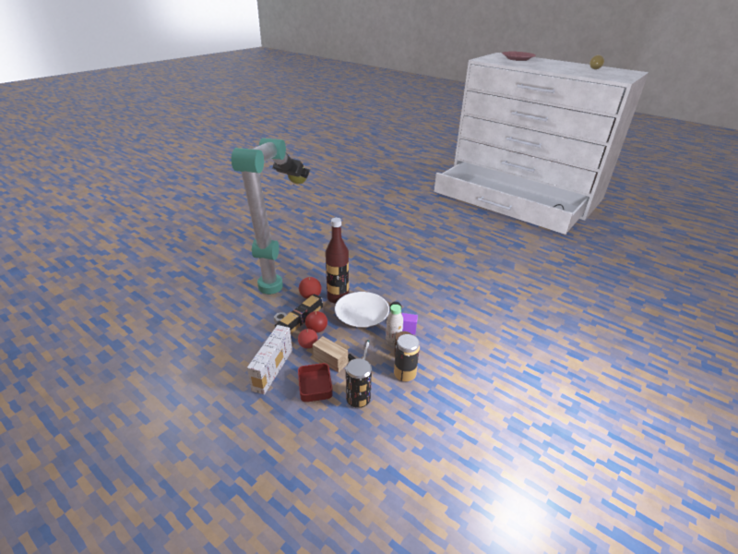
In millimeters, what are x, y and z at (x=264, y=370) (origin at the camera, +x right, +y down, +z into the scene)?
(-274, 245, 1155)

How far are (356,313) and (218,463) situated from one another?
2.035 feet

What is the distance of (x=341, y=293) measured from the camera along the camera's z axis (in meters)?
1.483

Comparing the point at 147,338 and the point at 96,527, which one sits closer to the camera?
the point at 96,527

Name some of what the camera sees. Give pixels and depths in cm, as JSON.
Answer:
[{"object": "bottle", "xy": [393, 324], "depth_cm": 129.5}, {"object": "can", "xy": [358, 382], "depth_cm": 109.5}]

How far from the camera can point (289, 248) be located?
5.857ft

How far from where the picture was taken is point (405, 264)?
5.612 ft

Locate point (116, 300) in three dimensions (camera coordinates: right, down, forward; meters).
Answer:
(-0.854, 0.080, 1.495)

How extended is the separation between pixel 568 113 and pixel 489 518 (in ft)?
5.363

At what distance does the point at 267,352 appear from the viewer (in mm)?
1187

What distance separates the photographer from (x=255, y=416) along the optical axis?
1128 mm

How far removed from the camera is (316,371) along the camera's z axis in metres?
1.252

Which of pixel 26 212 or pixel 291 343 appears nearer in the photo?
pixel 291 343

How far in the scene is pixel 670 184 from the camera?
7.886 ft

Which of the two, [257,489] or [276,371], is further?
[276,371]

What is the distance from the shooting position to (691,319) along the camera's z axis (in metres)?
1.476

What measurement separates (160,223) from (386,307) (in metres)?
1.126

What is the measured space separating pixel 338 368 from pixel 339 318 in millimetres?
198
